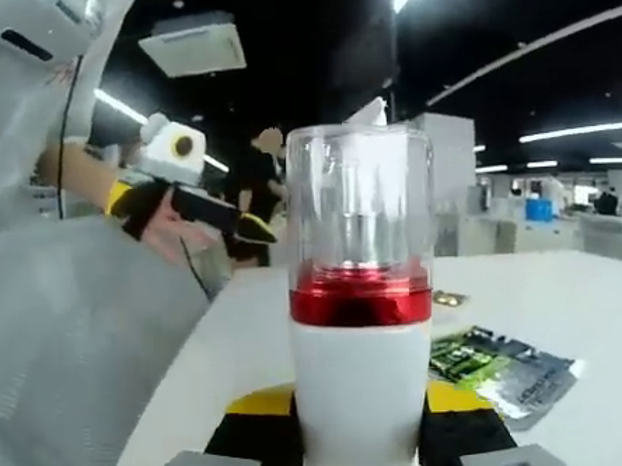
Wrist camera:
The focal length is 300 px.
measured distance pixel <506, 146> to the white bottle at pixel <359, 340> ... 6367 mm.
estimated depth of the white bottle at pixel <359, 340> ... 70 mm.
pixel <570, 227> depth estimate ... 1775 mm.
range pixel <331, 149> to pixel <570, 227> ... 2733 mm.
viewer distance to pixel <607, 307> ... 282 mm.
